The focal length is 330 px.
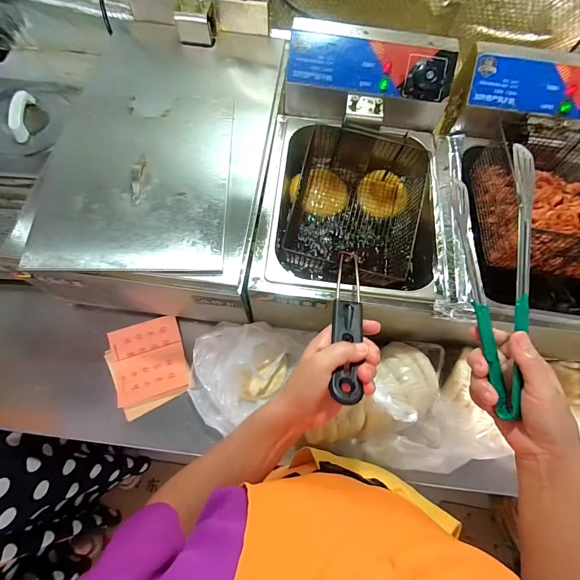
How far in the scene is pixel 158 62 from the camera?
28.41 inches

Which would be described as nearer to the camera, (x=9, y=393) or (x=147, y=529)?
(x=147, y=529)

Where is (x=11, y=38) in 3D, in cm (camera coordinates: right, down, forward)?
(-78.6, -71.1, 93.6)

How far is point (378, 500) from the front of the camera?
0.323 m

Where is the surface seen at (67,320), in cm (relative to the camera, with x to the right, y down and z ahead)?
(-52.2, 7.0, 77.7)

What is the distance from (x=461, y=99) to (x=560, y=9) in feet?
1.421

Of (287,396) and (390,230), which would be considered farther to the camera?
(390,230)

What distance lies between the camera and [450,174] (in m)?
0.561

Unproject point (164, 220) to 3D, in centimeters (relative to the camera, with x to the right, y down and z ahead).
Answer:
(-18.1, -10.1, 47.8)

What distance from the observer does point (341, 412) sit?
49.1 centimetres

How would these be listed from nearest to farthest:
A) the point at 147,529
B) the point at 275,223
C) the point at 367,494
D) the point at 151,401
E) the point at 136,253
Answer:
1. the point at 147,529
2. the point at 367,494
3. the point at 136,253
4. the point at 275,223
5. the point at 151,401

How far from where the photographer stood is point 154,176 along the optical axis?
0.506m

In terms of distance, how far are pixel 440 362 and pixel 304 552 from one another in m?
0.409

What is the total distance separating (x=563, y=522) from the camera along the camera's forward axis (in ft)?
0.988

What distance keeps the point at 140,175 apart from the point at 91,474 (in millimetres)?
694

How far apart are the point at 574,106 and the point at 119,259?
74.3 cm

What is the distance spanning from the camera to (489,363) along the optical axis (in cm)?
35.0

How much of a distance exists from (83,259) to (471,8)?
92.8 cm

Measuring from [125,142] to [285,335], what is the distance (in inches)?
16.19

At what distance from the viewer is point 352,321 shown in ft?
1.244

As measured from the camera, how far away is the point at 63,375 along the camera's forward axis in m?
0.797

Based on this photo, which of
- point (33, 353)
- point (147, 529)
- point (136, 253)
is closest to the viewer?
point (147, 529)

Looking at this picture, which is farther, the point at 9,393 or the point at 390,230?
the point at 9,393
